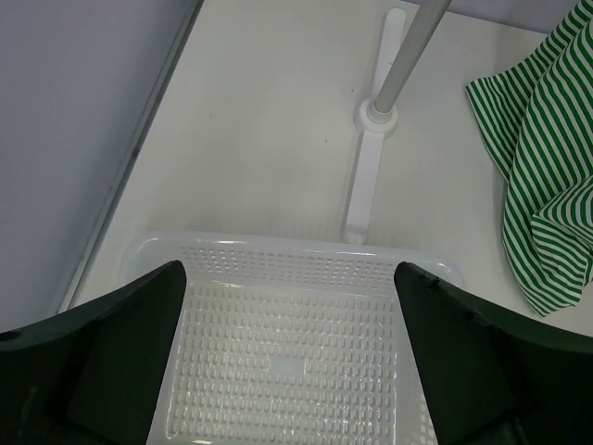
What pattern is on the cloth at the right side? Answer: It has green and white stripes.
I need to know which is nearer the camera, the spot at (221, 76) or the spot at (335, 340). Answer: Closer: the spot at (335, 340)
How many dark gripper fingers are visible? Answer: Two
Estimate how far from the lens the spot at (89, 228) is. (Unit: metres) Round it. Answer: The spot at (89, 228) sits about 0.48 m away.
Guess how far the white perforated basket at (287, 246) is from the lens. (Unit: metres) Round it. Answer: The white perforated basket at (287, 246) sits about 0.37 m away.
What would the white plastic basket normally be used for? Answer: It's normally used for holding or storing items.
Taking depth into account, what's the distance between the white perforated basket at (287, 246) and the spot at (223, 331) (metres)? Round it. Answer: Close to 0.15 m.
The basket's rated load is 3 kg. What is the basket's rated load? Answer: 3 kg
